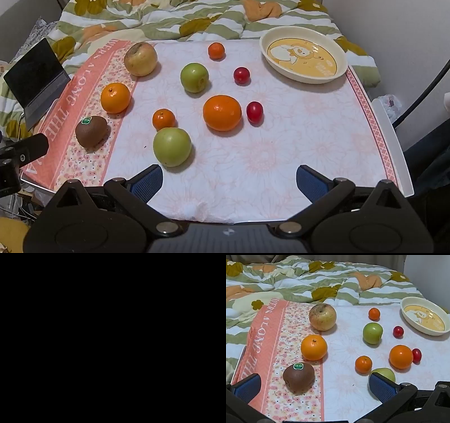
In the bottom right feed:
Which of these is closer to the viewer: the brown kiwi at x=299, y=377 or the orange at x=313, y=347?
brown kiwi
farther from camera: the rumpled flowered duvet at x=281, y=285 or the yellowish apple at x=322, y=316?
rumpled flowered duvet
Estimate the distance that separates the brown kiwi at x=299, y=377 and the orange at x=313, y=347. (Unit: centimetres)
8
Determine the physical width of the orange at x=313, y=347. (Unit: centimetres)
6
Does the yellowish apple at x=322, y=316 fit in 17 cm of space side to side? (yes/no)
Yes
